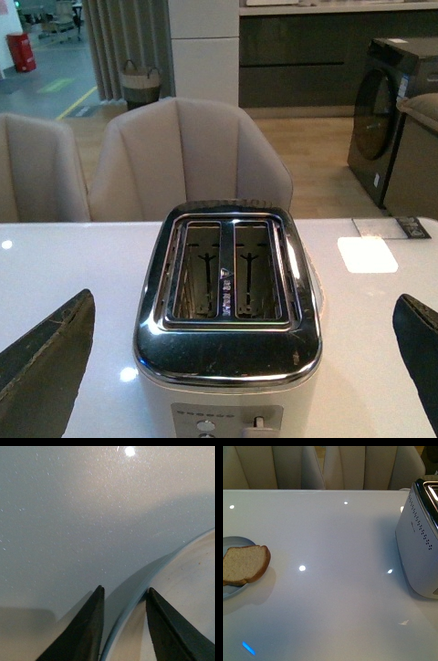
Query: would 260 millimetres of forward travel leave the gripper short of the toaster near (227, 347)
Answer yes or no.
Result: no
